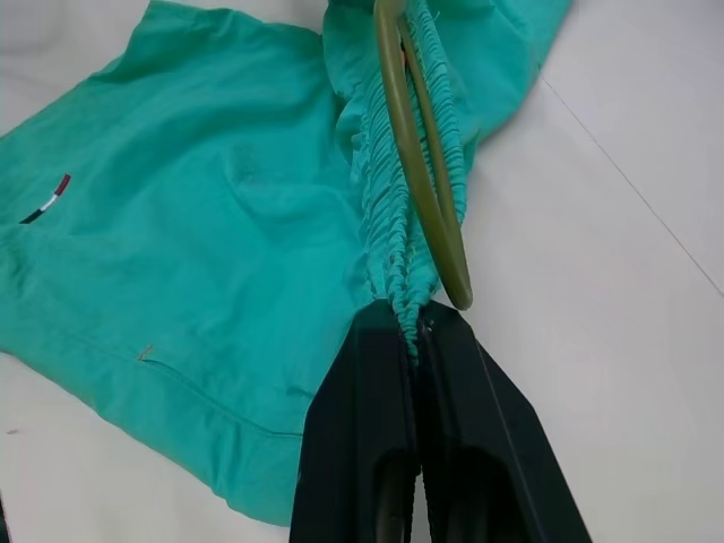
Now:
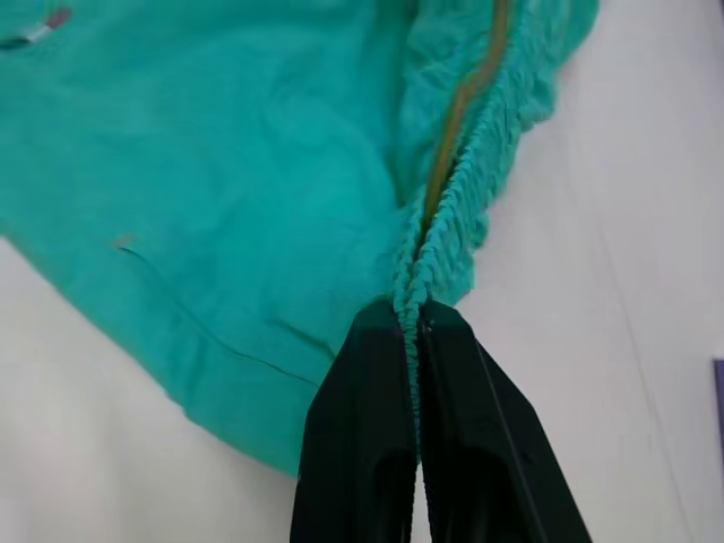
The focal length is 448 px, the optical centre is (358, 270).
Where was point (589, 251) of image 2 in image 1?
[690, 287]
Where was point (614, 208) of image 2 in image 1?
[701, 231]
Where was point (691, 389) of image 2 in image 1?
out of view
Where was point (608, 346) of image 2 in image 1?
out of view
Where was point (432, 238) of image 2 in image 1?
moved
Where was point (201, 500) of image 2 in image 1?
out of view
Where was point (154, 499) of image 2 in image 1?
out of view
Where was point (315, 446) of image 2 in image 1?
on the gripper
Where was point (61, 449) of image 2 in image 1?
out of view
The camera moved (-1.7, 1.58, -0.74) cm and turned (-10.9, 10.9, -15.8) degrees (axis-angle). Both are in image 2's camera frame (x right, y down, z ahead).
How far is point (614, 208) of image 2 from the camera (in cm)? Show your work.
In image 1: (701, 231)
Lens distortion: small
Corrected for the turn = (701, 231) rotated by (10.9, -10.9, 15.8) degrees = (595, 229)
Disparity in y = 229 - 208 = 21 px
Pixels from centre = 229 - 270 = -41 px
Depth = (focal length × move down - pixels from centre × move ahead) / disparity = (448 × 1.58 - (-41) × (-0.74)) / 21 = (707.84 - 30.34) / 21 = 677.5 / 21 = 32.3 cm
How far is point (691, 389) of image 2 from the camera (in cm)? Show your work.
In image 1: out of view, so can't triangulate
Depth ≈ 33.0 cm
